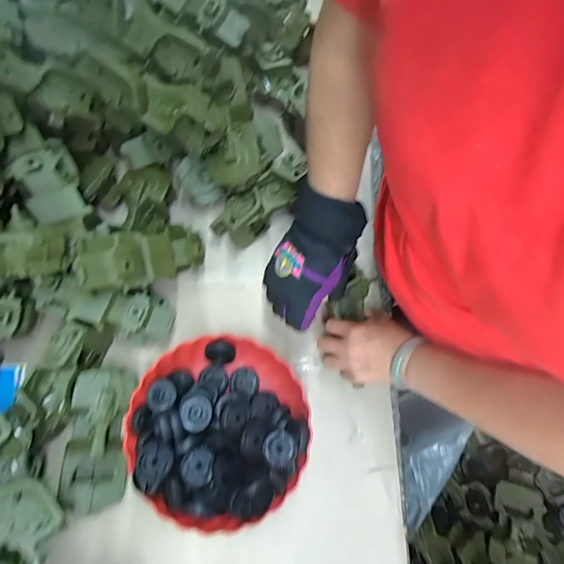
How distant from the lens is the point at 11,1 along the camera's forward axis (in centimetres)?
51.6

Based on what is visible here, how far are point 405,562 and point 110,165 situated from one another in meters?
0.706

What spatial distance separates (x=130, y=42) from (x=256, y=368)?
462mm

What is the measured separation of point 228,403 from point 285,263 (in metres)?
0.205

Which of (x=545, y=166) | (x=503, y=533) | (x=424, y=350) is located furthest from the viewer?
(x=503, y=533)

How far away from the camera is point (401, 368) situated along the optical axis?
17.82 inches

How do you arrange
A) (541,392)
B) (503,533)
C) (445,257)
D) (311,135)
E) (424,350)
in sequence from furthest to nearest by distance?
(503,533) → (424,350) → (311,135) → (541,392) → (445,257)

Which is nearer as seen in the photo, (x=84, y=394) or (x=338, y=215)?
(x=338, y=215)

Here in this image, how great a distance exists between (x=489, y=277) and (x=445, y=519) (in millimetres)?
855

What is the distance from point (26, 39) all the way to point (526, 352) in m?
0.650

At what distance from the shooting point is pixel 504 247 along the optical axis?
0.213 m

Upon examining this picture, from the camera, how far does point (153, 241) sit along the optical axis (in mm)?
513

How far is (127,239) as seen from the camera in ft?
1.650

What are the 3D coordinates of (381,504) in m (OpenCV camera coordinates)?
(0.136, 0.303, 0.521)

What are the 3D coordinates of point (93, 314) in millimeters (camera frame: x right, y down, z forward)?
(-260, 45, 528)

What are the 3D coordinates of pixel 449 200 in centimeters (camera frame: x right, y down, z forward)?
(10.0, -4.9, 22.9)

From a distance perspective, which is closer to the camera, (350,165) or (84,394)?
(350,165)

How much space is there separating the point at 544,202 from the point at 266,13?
0.608 m

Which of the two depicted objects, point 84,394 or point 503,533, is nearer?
point 84,394

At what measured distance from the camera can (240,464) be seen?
494mm

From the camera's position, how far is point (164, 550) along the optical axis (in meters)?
0.520

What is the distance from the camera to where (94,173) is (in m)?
0.627

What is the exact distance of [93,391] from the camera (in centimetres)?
51.3
